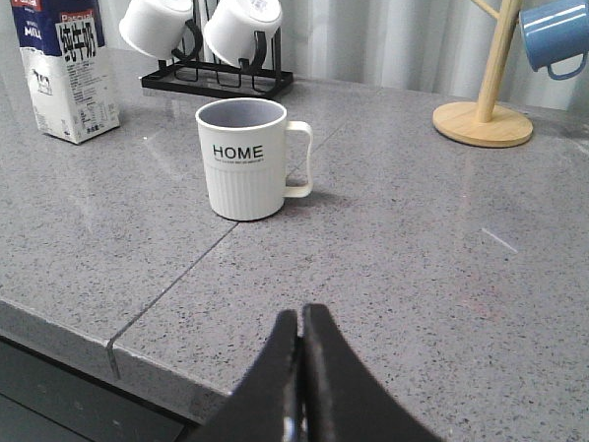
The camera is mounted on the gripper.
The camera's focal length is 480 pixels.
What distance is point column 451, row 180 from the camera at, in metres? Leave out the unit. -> 0.536
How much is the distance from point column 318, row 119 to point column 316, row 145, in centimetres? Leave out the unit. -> 8.8
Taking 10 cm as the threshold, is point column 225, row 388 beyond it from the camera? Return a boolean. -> True
